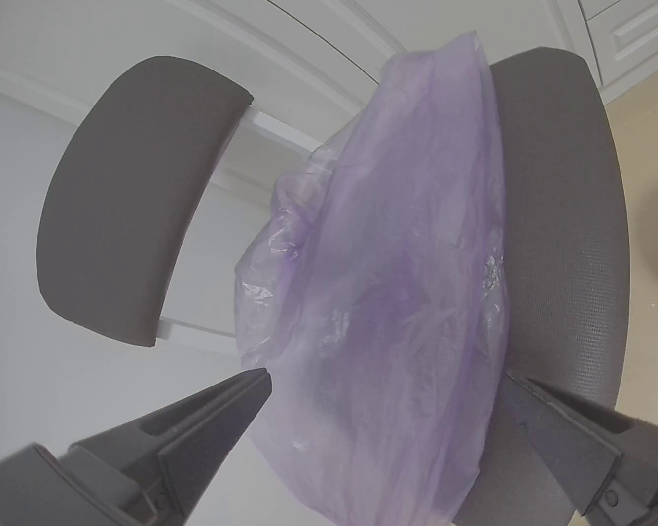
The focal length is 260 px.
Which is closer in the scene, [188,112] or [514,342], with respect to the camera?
[514,342]

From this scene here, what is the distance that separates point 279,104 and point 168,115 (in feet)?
0.663

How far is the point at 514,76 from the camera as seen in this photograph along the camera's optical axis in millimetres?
147

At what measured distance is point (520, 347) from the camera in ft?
0.353

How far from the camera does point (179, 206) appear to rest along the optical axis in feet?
1.026

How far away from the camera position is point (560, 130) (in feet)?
0.364

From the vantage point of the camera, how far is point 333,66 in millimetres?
360

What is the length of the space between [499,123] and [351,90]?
332mm

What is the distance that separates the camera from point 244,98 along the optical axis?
339 mm

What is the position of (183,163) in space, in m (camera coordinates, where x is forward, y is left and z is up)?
(0.309, 0.195, 0.125)

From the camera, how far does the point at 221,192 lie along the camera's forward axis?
24.17 inches

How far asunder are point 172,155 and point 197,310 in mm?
473

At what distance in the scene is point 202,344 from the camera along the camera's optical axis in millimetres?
342

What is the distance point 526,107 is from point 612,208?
10.4cm

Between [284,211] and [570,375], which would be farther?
[284,211]

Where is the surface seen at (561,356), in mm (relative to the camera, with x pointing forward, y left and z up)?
(89, -112, -49)

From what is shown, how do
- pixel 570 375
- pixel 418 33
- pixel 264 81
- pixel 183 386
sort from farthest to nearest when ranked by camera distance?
pixel 183 386 > pixel 264 81 > pixel 418 33 > pixel 570 375

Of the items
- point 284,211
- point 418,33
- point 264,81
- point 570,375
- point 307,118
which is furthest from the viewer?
point 307,118

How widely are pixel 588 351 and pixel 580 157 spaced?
0.381ft

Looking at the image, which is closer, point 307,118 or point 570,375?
point 570,375

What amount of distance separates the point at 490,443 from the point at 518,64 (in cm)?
29.2

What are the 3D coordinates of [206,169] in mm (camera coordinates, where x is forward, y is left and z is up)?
(331, 172, 124)

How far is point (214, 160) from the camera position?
1.103ft
